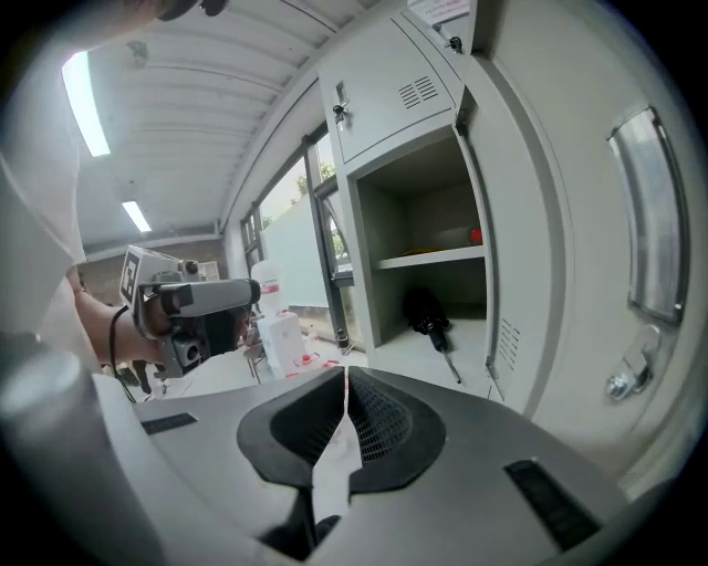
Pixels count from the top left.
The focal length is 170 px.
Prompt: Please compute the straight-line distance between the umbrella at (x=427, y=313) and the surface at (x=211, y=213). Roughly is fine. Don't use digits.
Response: fifteen feet

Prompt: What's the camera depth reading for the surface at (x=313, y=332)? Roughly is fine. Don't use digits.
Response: six feet

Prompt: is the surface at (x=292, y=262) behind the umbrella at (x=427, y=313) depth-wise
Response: yes

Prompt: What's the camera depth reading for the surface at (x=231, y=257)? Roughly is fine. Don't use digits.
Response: eleven feet

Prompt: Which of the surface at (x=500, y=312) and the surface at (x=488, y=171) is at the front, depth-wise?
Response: the surface at (x=488, y=171)

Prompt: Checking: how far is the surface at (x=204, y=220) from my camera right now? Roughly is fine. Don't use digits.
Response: ten feet

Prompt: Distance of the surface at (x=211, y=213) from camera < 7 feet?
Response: no

